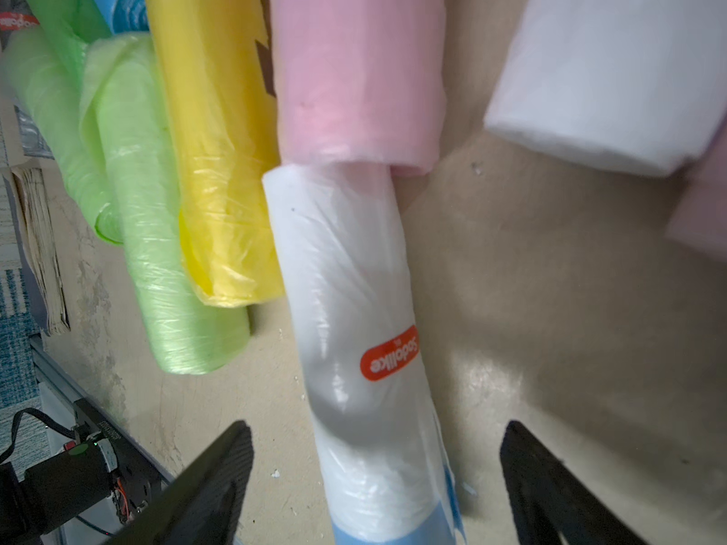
Query: With only the camera's flash as light, would the green roll at 198,335 receive more flash light than the white roll at 334,216?
Result: no
Query: If a bug swapped left and right in a detector, which object would it wrongly call the right one, the white roll at 334,216 or the yellow roll at 210,35?
Result: the yellow roll
Query: Is `depth(the green roll at 198,335) - depth(the white roll at 334,216)` negative or positive?
Result: positive
Query: Turn this photo 90° to the right: does the green roll at 198,335 end up above or below the white roll at 334,216?
Result: above
